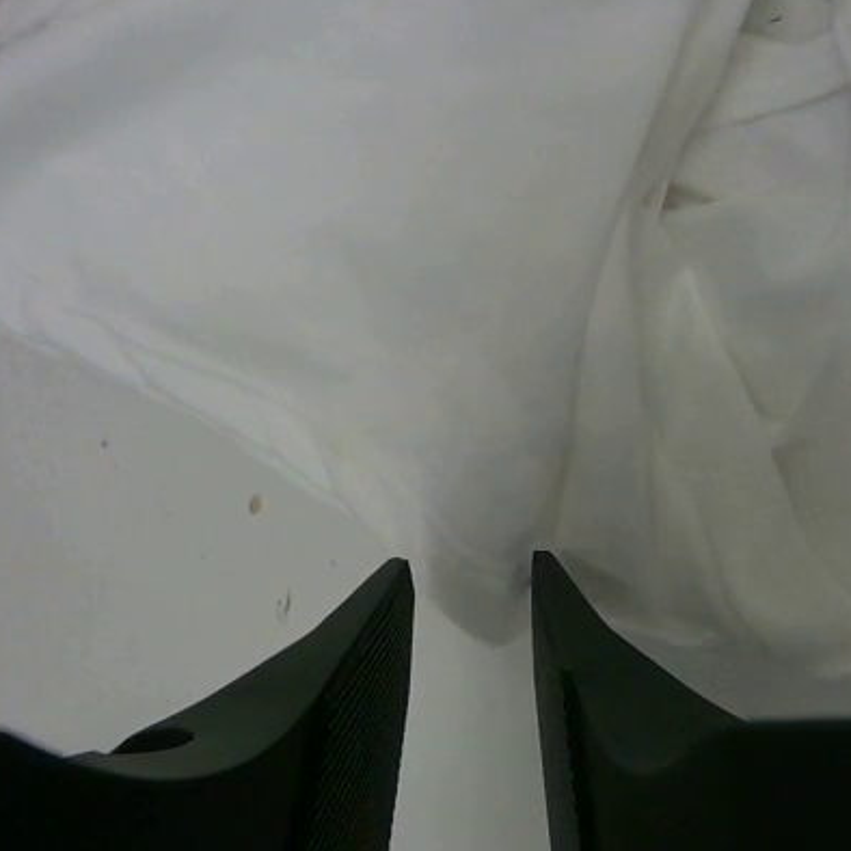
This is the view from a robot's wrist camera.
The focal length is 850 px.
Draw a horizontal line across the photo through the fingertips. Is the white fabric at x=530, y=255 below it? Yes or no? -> no
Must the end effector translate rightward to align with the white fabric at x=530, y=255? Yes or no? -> yes
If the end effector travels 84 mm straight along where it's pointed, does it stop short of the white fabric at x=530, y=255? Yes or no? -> no
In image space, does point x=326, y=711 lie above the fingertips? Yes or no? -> no
